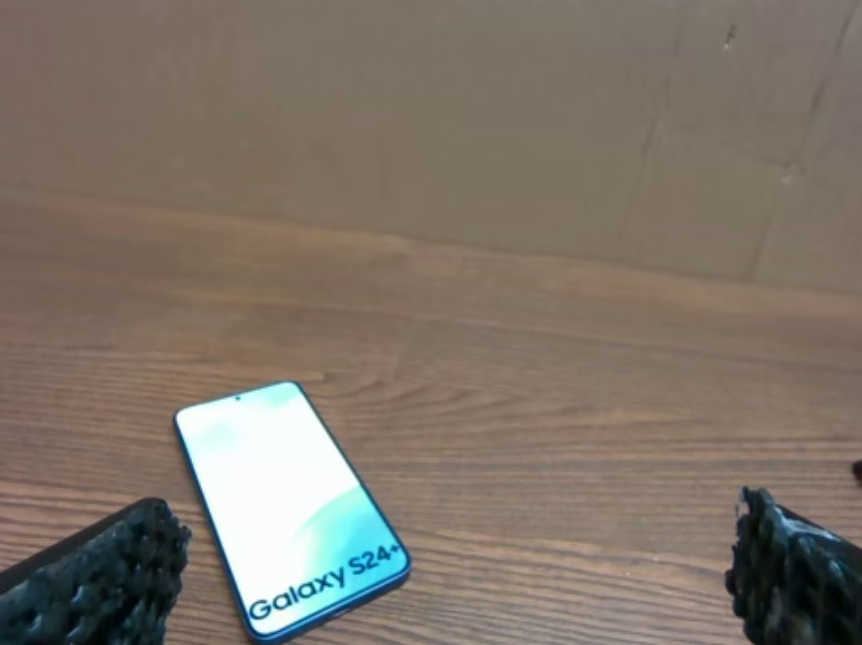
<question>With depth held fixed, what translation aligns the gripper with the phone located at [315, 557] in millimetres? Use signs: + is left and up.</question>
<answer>(67, -142)</answer>
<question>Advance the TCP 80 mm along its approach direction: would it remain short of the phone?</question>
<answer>Yes.</answer>
